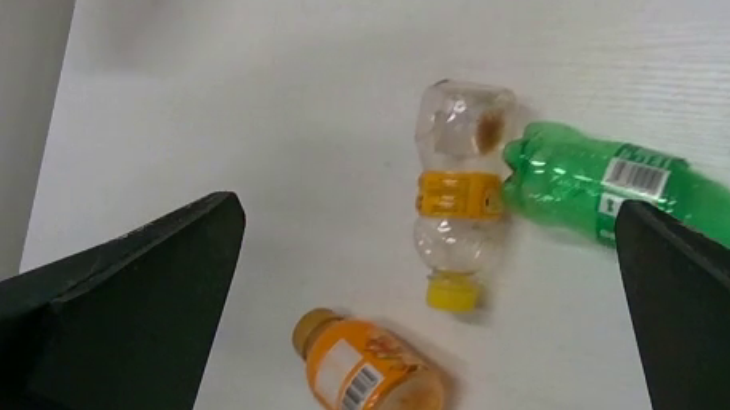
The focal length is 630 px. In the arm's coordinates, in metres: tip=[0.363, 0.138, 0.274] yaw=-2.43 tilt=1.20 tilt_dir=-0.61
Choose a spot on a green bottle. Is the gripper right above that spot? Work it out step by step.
Green bottle: at (572, 179)
Where the gripper would land: (676, 266)
Error right in the picture ≈ -0.040 m
Error up in the picture ≈ 0.046 m
Picture right, in the arm's axes = (cos(yaw), sin(yaw)) = (cos(-2.43), sin(-2.43)) = (-0.757, -0.653)
Picture up, in the arm's axes = (-sin(yaw), cos(yaw)) = (0.653, -0.757)
Move = error right × picture right + error up × picture up = -0.040 × (-0.757, -0.653) + 0.046 × (0.653, -0.757) = (0.060, -0.009) m
New position = tip + move = (0.363, 0.138) + (0.060, -0.009) = (0.423, 0.129) m
Length of the move = √(0.060² + (-0.009)²) = 0.061 m
Lined up (within 0.02 m)? 0.061 ≥ 0.02, so no
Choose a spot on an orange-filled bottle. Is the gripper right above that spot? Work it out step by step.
Orange-filled bottle: at (377, 386)
Where the gripper would land: (676, 266)
Error right in the picture ≈ -0.161 m
Error up in the picture ≈ -0.071 m
Picture right, in the arm's axes = (cos(yaw), sin(yaw)) = (cos(-2.43), sin(-2.43)) = (-0.757, -0.653)
Picture up, in the arm's axes = (-sin(yaw), cos(yaw)) = (0.653, -0.757)
Move = error right × picture right + error up × picture up = -0.161 × (-0.757, -0.653) + (-0.071) × (0.653, -0.757) = (0.076, 0.159) m
New position = tip + move = (0.363, 0.138) + (0.076, 0.159) = (0.439, 0.297) m
Length of the move = √(0.076² + 0.159²) = 0.176 m
Lined up (within 0.02 m)? 0.176 ≥ 0.02, so no
